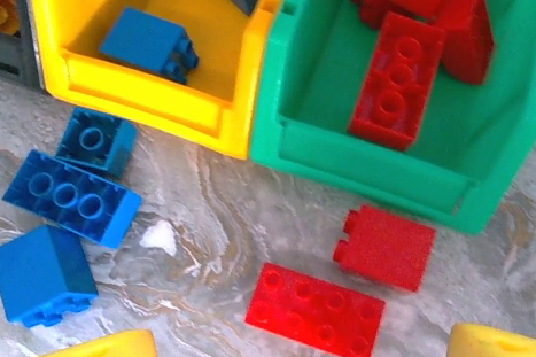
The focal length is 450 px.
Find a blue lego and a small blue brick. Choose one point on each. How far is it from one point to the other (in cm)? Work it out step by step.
Blue lego: at (152, 44), depth ≈ 24.7 cm
Small blue brick: at (45, 281), depth ≈ 21.7 cm
Difference in the image plane ≈ 13.2 cm
Depth difference = 24.7 - 21.7 = 3.0 cm
Straight-line distance = √(difference in the image plane² + depth difference²) = √(13.2² + 3.0²) = 13.5 cm
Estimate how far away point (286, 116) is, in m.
0.233
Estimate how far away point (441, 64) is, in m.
0.270
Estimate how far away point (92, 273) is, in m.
0.248
